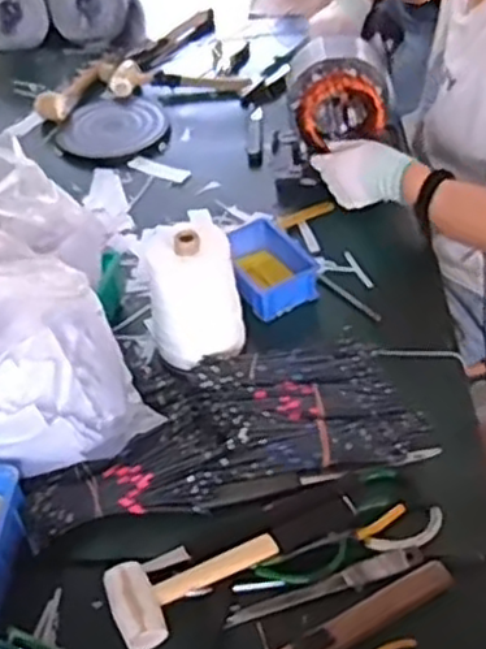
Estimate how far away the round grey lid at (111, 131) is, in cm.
147.5
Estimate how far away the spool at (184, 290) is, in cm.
103.8
